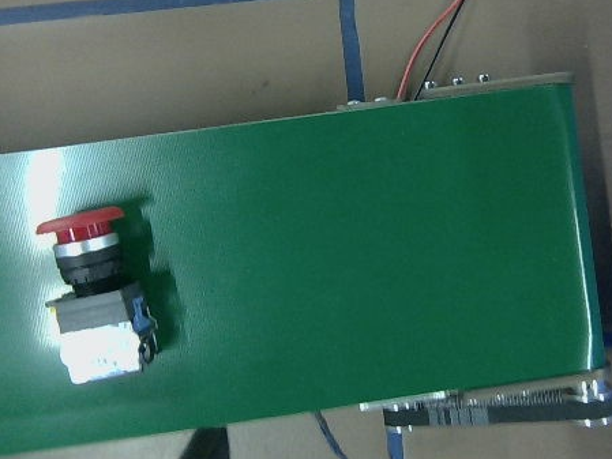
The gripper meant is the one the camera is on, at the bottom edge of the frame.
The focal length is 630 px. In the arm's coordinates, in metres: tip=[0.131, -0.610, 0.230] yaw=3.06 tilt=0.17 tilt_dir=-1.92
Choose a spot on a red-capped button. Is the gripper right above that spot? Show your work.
Red-capped button: at (83, 225)
Spot straight below the gripper: (383, 342)
Gap right in the picture ~ -0.143 m
Gap up in the picture ~ 0.064 m
Picture right, in the arm's axes = (cos(yaw), sin(yaw)) = (cos(3.06), sin(3.06)) = (-0.997, 0.082)
Picture up, in the arm's axes = (-sin(yaw), cos(yaw)) = (-0.082, -0.997)
Move = gap right * picture right + gap up * picture up = -0.143 * (-0.997, 0.082) + 0.064 * (-0.082, -0.997) = (0.137, -0.076) m
New position = tip + move = (0.131, -0.610) + (0.137, -0.076) = (0.268, -0.686) m
Distance to move = sqrt(0.137**2 + (-0.076)**2) = 0.157 m
Lined up (within 0.02 m)? 0.157 >= 0.02, so no
